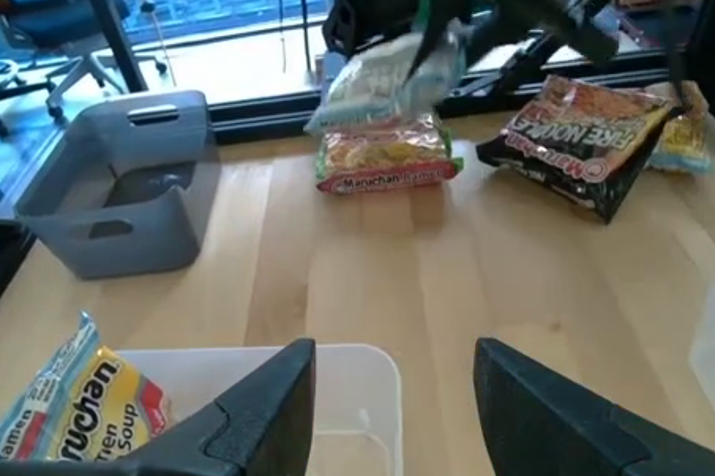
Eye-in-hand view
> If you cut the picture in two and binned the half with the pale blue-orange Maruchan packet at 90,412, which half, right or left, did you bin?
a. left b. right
a
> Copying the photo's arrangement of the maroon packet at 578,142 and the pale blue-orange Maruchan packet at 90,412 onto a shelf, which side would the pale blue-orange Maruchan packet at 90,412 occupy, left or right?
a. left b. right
a
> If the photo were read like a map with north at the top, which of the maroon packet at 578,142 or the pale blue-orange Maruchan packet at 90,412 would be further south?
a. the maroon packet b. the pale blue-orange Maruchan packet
b
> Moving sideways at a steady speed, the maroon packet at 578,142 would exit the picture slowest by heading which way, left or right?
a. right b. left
b
